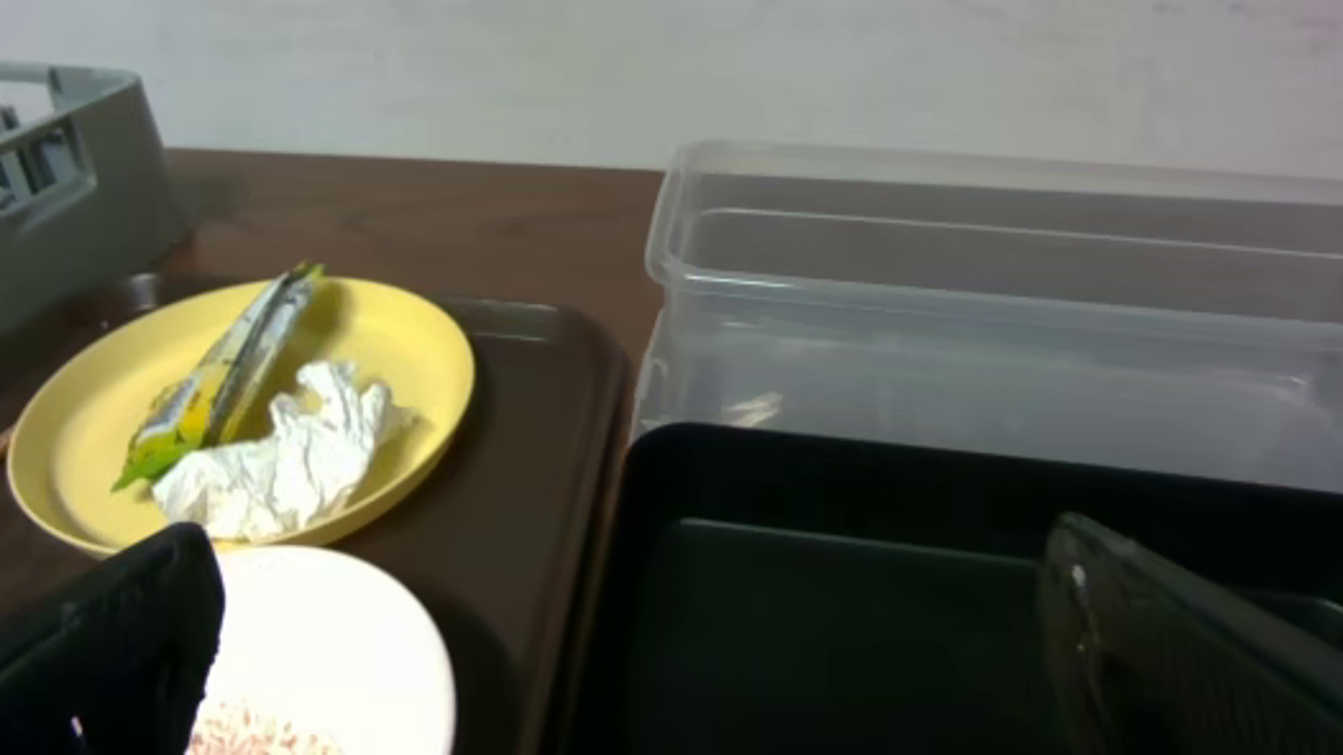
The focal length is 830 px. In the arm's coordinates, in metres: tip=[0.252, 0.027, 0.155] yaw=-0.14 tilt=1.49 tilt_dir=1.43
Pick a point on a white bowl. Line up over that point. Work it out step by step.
White bowl: pixel (331, 661)
Spot straight below the gripper: below the picture
Error right in the picture: about -0.086 m
Error up in the picture: about 0.092 m
Picture right, in the arm's axes = (cos(yaw), sin(yaw)) = (cos(-0.14), sin(-0.14)) = (0.990, -0.140)
Picture up, in the arm's axes = (-sin(yaw), cos(yaw)) = (0.140, 0.990)
Move = error right * picture right + error up * picture up = -0.086 * (0.990, -0.140) + 0.092 * (0.140, 0.990) = (-0.072, 0.103) m
Goal = tip + move = (0.252, 0.027) + (-0.072, 0.103) = (0.180, 0.130) m
Length of the move = sqrt((-0.072)^2 + 0.103^2) = 0.126 m
Lined up before moving (within 0.02 m)? 0.126 >= 0.02, so no
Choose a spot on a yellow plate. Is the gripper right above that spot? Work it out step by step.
Yellow plate: pixel (372, 323)
Spot straight below the gripper: below the picture
Error right in the picture: about -0.126 m
Error up in the picture: about 0.289 m
Picture right, in the arm's axes = (cos(yaw), sin(yaw)) = (cos(-0.14), sin(-0.14)) = (0.990, -0.140)
Picture up, in the arm's axes = (-sin(yaw), cos(yaw)) = (0.140, 0.990)
Move = error right * picture right + error up * picture up = -0.126 * (0.990, -0.140) + 0.289 * (0.140, 0.990) = (-0.084, 0.304) m
Goal = tip + move = (0.252, 0.027) + (-0.084, 0.304) = (0.168, 0.331) m
Length of the move = sqrt((-0.084)^2 + 0.304^2) = 0.315 m
Lined up (within 0.02 m)? 0.315 >= 0.02, so no
